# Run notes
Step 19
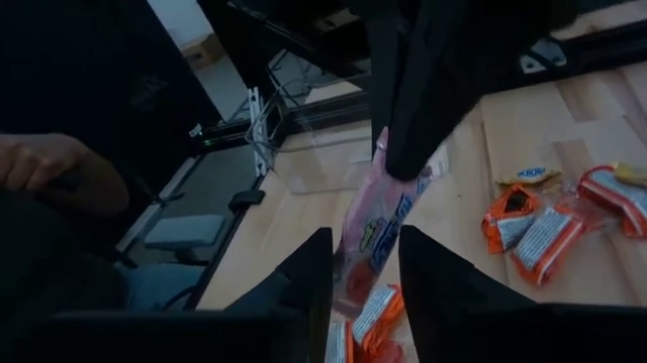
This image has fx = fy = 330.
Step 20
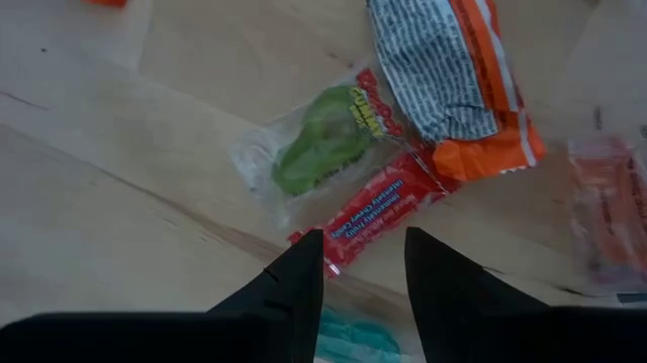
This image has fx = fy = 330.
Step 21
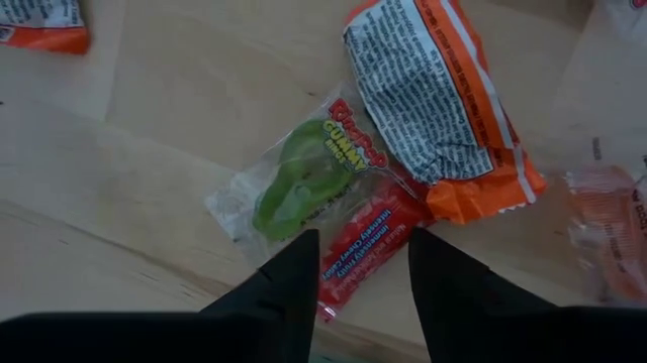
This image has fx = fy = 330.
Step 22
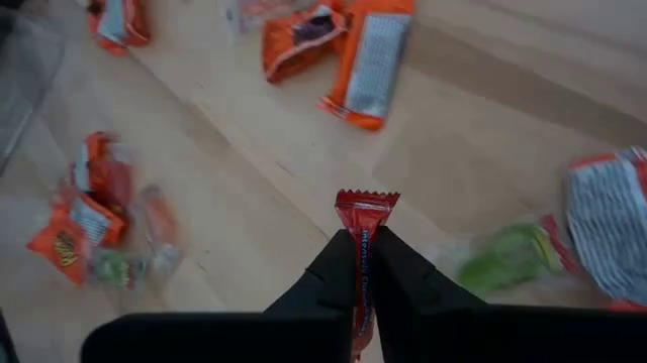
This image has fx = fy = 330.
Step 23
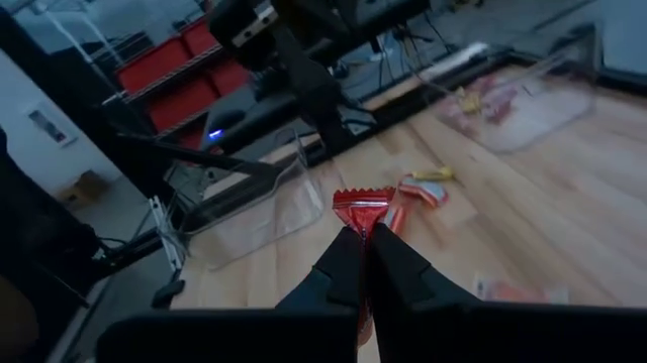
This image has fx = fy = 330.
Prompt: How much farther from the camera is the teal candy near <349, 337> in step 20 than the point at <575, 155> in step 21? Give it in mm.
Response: 25

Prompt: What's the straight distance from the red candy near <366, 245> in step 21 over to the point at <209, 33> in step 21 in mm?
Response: 94

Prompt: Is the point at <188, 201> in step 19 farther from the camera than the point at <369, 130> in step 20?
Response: Yes

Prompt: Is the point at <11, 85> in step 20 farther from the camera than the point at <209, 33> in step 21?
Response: Yes

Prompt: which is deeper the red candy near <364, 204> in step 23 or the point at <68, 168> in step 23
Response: point at <68, 168> in step 23

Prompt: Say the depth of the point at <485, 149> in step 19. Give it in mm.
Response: 398

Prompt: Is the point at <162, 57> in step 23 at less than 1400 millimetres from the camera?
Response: No

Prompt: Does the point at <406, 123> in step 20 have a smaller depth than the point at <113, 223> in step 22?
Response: Yes

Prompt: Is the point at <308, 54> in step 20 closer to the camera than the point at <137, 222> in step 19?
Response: Yes

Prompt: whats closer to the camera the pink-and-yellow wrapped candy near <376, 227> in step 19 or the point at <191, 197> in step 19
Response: pink-and-yellow wrapped candy near <376, 227> in step 19

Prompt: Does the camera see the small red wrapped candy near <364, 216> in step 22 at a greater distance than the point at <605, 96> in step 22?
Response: No

